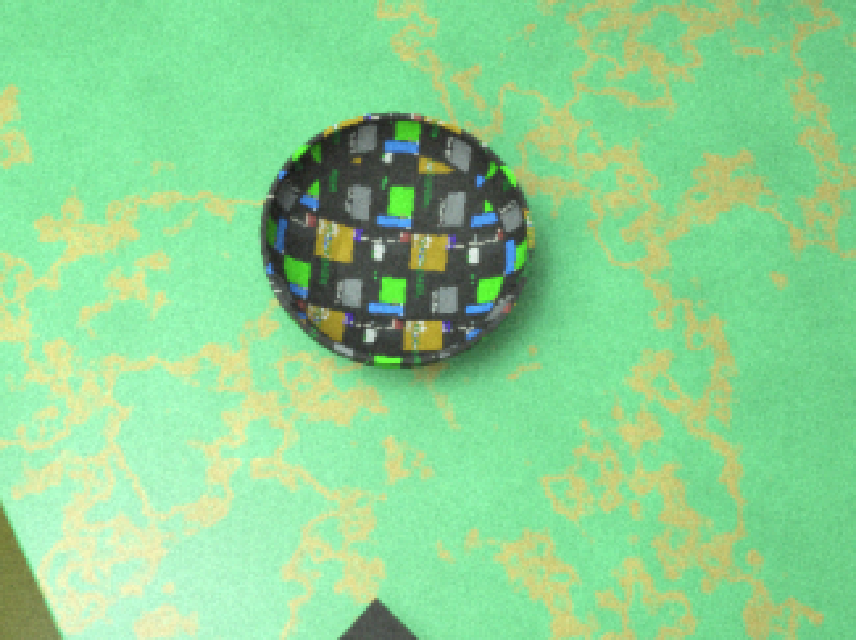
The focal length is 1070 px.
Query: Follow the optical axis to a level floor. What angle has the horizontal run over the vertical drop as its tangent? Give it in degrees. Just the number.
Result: 20
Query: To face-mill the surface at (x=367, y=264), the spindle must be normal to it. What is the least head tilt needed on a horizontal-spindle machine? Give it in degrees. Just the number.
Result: 90
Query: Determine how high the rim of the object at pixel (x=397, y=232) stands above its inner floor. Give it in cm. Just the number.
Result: 5.4
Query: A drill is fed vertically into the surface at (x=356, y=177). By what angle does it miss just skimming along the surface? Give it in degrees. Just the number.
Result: 52
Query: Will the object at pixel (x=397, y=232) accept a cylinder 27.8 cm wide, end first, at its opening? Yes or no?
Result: no
